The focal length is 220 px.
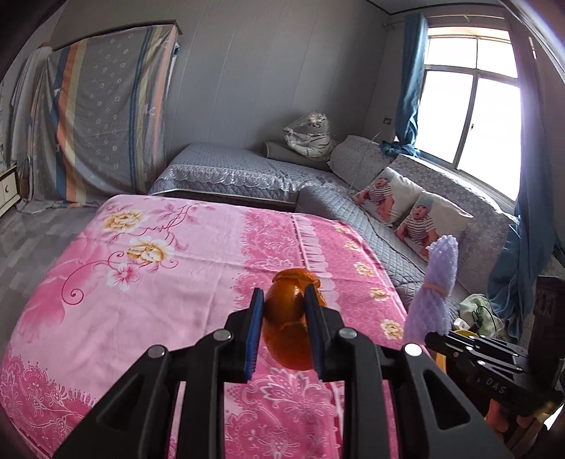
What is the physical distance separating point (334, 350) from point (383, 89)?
286.9 centimetres

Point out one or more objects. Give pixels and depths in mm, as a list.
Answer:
- orange peel (290,326): 102 mm

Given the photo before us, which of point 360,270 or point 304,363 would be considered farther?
point 360,270

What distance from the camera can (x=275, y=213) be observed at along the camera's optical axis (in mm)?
599

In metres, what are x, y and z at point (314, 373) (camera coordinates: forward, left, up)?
(0.243, -0.041, -0.173)

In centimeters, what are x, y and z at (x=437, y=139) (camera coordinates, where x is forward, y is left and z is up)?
(150.7, -145.9, 95.4)

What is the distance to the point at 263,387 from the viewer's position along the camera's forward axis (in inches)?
8.33

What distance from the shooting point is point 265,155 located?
6.714 ft

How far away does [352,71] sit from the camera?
1900 mm

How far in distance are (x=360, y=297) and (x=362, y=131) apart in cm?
260.6

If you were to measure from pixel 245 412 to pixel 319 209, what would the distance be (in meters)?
1.148

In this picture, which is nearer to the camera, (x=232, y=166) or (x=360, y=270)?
(x=360, y=270)

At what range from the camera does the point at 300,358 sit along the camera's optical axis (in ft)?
0.327

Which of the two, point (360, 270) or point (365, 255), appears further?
point (365, 255)

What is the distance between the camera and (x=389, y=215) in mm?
1237

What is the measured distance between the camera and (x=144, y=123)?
4.246 ft

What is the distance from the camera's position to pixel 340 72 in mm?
1887

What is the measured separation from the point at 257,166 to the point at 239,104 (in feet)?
2.985
